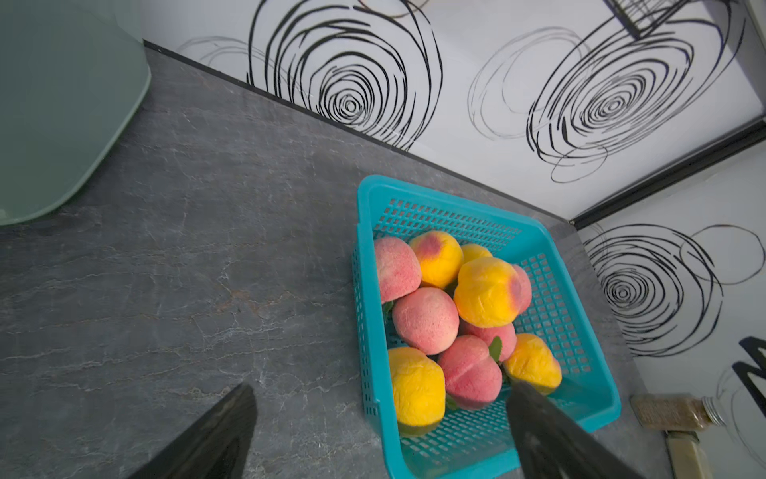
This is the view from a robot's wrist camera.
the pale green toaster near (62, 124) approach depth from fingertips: 0.149 m
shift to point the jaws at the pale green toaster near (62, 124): left 0.232 m / up 0.072 m
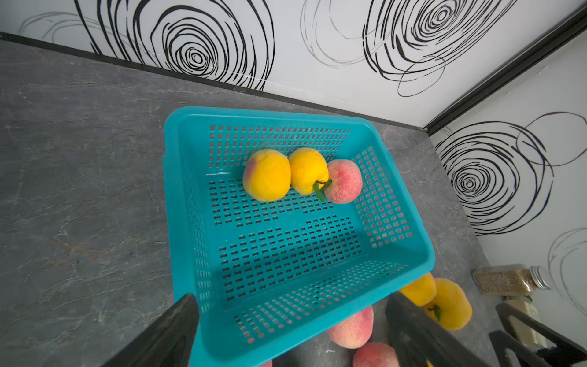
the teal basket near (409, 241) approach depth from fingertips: 0.202 m
